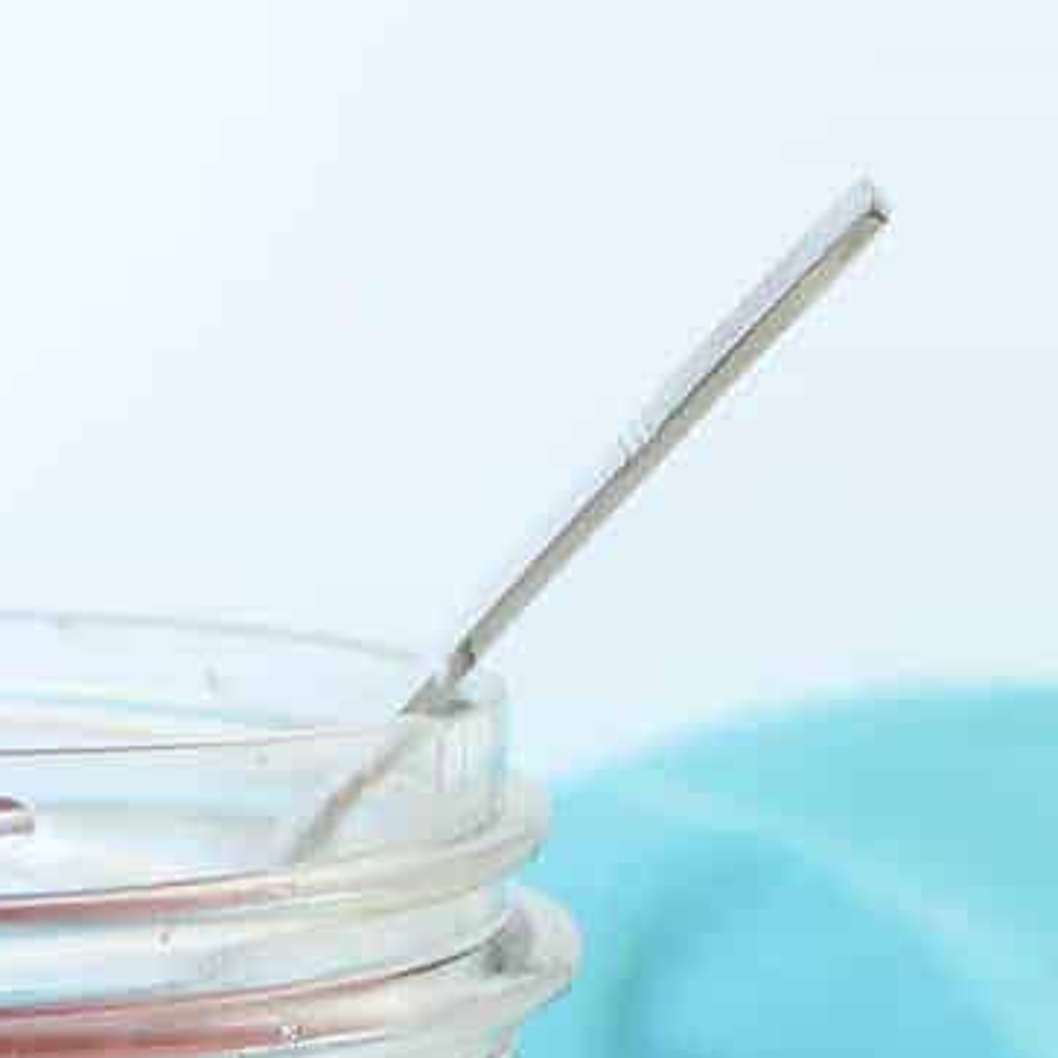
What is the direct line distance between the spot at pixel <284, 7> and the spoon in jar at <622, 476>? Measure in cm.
About 33.9 cm.
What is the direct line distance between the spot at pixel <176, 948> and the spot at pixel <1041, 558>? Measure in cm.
About 32.9 cm.
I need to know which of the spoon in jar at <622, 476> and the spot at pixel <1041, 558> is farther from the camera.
The spot at pixel <1041, 558>.
